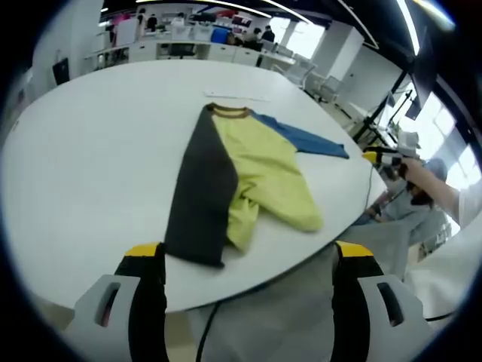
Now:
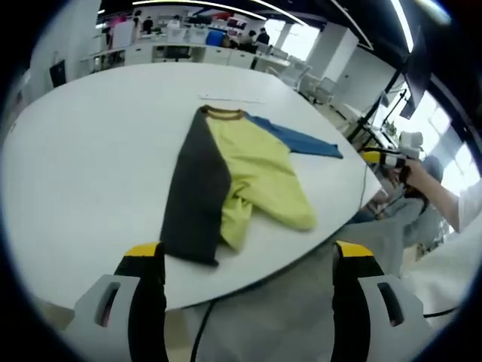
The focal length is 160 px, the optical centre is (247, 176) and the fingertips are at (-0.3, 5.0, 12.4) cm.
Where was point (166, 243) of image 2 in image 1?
[169, 244]
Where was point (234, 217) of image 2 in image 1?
[241, 218]
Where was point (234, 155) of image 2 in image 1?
[241, 154]
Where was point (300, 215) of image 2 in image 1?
[306, 216]
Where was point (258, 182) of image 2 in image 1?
[265, 181]
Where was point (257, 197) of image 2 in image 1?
[263, 197]
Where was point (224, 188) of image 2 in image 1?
[231, 189]
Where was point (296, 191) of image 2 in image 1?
[302, 191]
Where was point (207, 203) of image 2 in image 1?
[213, 202]
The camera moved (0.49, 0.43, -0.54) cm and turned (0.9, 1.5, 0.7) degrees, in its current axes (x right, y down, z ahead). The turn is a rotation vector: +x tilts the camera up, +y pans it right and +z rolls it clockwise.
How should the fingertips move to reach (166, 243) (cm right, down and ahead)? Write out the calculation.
Same point in image 1: (169, 244)
Lens distortion: too large to triangulate
Depth ≈ 20.5 cm
Right of the camera ≈ -12.4 cm
Down from the camera ≈ 10.2 cm
Offset = (right, down, depth) − fingertips = (-12.4, 10.2, 20.5) − (-0.3, 5.0, 12.4) = (-12.1, 5.2, 8.1) cm
Between the fingers? no
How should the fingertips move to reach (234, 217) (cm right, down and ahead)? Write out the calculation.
Same point in image 1: (241, 218)
Lens distortion: small
With the camera's turn undone = (241, 218) rotated by (-0.9, -1.5, -0.7) degrees = (237, 221)
Parallax in y = 221 − 217 = 4 px, too small to triangulate
Depth ≈ 24.3 cm
Right of the camera = (x − centre x) × depth ÷ focal length = (234 − 247) × 24.3 ÷ 160 = -2.0 cm
Down from the camera = (y − centre y) × depth ÷ focal length = (217 − 176) × 24.3 ÷ 160 = 6.2 cm
Offset = (right, down, depth) − fingertips = (-2.0, 6.2, 24.3) − (-0.3, 5.0, 12.4) = (-1.7, 1.2, 11.9) cm
Between the fingers? no
